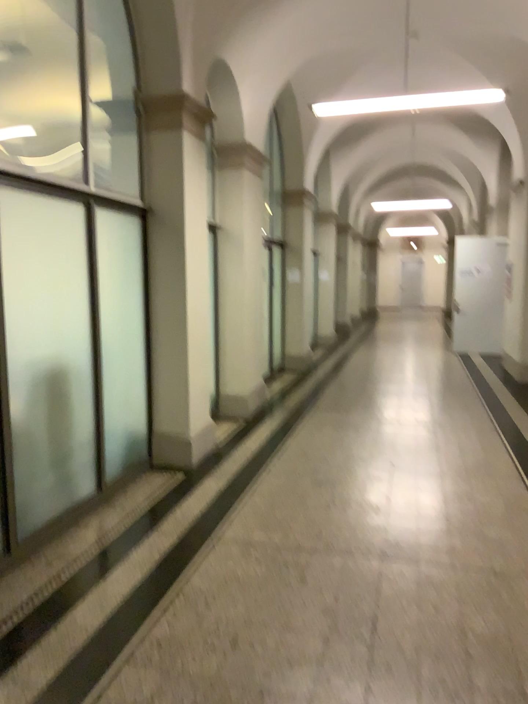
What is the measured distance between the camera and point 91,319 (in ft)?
13.1

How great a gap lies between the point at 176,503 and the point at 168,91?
3241mm

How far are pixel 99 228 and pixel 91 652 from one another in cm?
265

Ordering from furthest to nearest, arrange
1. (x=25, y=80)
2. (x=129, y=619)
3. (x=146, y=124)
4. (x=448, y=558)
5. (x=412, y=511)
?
(x=146, y=124) → (x=412, y=511) → (x=448, y=558) → (x=25, y=80) → (x=129, y=619)

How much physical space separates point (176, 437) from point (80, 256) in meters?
1.86

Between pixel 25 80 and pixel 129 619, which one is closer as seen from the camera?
pixel 129 619

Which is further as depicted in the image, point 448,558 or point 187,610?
point 448,558

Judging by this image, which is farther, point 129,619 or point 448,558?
point 448,558

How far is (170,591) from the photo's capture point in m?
3.11

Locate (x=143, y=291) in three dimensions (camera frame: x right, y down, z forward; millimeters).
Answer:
(-989, -435, 4812)

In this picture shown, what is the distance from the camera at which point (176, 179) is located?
475 cm

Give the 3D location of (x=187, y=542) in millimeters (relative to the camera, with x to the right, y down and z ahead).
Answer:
(-483, 1258, 3715)

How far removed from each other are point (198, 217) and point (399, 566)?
3.13 m

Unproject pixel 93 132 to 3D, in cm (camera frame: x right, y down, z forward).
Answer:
(-115, -144, 396)

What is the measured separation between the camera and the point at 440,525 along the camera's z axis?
397 cm

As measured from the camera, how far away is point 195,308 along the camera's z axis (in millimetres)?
4977

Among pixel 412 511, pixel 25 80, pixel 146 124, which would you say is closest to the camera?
pixel 25 80

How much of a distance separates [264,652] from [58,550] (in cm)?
157

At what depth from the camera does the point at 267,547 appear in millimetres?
3629

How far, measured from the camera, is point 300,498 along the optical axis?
444 centimetres

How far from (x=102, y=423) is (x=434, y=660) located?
2638 millimetres

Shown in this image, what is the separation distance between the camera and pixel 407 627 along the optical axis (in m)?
2.78

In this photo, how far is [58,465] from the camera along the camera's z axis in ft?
12.0
